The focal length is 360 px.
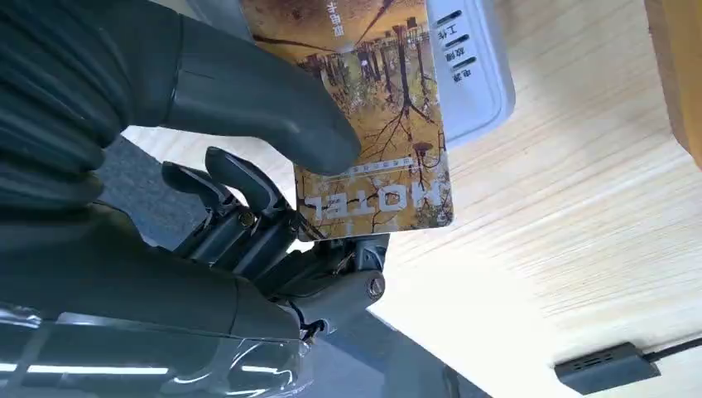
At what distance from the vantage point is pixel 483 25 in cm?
9.5
